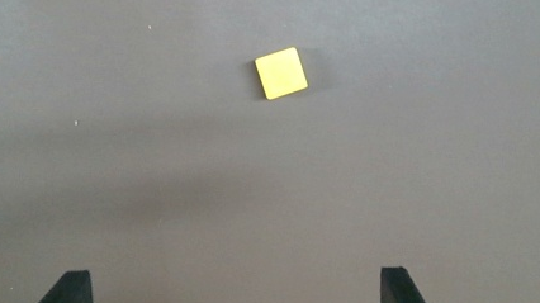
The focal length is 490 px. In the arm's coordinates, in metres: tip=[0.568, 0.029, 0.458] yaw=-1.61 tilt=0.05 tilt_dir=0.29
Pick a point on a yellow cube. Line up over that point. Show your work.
Yellow cube: at (282, 74)
Where the gripper would land: (262, 118)
Error right in the picture ≈ 0.024 m
Error up in the picture ≈ 0.057 m
Picture right, in the arm's axes = (cos(yaw), sin(yaw)) = (cos(-1.61), sin(-1.61)) = (-0.039, -0.999)
Picture up, in the arm's axes = (-sin(yaw), cos(yaw)) = (0.999, -0.039)
Move = error right · picture right + error up · picture up = 0.024 · (-0.039, -0.999) + 0.057 · (0.999, -0.039) = (0.056, -0.026) m
Target = tip + move = (0.568, 0.029) + (0.056, -0.026) = (0.624, 0.003) m
Length of the move = √(0.056² + (-0.026)²) = 0.062 m
Lined up to begin with (within 0.02 m)? 0.062 ≥ 0.02, so no
